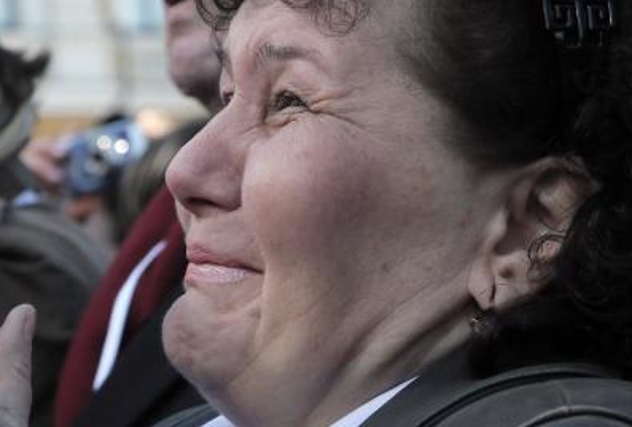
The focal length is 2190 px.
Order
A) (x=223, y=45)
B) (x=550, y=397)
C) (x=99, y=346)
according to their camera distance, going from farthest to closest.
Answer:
(x=99, y=346) > (x=223, y=45) > (x=550, y=397)

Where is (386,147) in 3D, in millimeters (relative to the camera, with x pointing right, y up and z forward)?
(59, 56, 1853)

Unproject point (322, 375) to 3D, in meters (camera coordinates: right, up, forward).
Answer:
(0.01, -0.13, 1.84)

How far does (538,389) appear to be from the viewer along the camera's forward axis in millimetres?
1651

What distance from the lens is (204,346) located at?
6.15 ft

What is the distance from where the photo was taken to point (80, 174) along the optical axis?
22.0ft

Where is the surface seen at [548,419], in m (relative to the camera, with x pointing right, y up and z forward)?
(0.17, -0.15, 1.60)

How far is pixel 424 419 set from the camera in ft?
5.51

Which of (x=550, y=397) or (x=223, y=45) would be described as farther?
(x=223, y=45)

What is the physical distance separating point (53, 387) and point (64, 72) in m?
17.3

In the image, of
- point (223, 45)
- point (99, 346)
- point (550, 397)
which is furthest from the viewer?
point (99, 346)

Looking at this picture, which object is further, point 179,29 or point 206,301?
point 179,29

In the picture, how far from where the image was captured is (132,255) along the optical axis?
117 inches

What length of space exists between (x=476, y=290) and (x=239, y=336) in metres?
0.21

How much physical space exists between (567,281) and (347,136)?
0.22 metres

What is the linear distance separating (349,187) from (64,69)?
60.9 feet

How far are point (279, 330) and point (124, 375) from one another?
28.4 inches

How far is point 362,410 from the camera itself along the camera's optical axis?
1.82 m

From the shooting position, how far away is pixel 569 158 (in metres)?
1.90

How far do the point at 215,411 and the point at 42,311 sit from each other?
2.68ft

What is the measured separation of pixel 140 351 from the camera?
255 cm

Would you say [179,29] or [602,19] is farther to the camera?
[179,29]

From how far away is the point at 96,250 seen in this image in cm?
320
